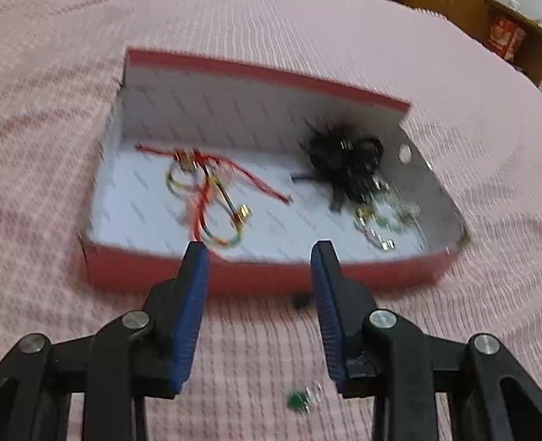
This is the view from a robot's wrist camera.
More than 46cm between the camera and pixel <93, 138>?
no

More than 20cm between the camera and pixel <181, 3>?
yes

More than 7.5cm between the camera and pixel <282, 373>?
yes

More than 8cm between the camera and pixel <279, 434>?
yes

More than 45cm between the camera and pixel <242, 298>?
no

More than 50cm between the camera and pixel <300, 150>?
no

